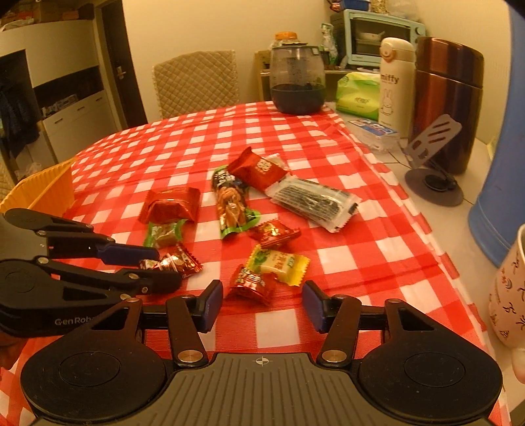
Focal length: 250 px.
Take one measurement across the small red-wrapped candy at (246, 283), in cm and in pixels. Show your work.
Physical span ≈ 3.3 cm
Opposite edges: (231, 279), (273, 292)
Apparent span = √((273 - 231)² + (292 - 279)²) = 44 px
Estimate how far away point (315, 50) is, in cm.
41.3
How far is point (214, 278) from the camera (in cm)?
19.5
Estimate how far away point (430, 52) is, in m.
0.210
